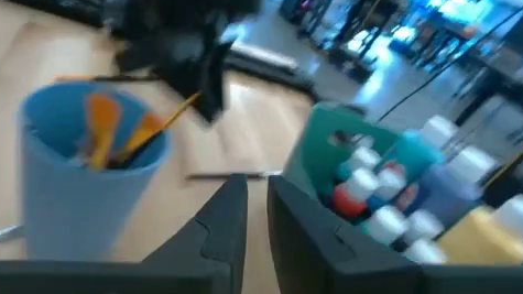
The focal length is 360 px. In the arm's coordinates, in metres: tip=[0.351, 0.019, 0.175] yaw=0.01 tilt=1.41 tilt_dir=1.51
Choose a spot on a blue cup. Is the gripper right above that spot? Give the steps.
Blue cup: pixel (79, 200)
Going straight down, the gripper lands: below the image
Gap right in the image ≈ -0.061 m
Gap up in the image ≈ 0.064 m
Image right, in the arm's axes = (cos(yaw), sin(yaw)) = (cos(0.01), sin(0.01)) = (1.000, 0.010)
Image up, in the arm's axes = (-sin(yaw), cos(yaw)) = (-0.010, 1.000)
Move = gap right × image right + gap up × image up = -0.061 × (1.000, 0.010) + 0.064 × (-0.010, 1.000) = (-0.062, 0.063) m
New position = tip + move = (0.351, 0.019) + (-0.062, 0.063) = (0.289, 0.082) m
Distance to move = √((-0.062)² + 0.063²) = 0.088 m
Lined up (within 0.02 m)? 0.088 ≥ 0.02, so no
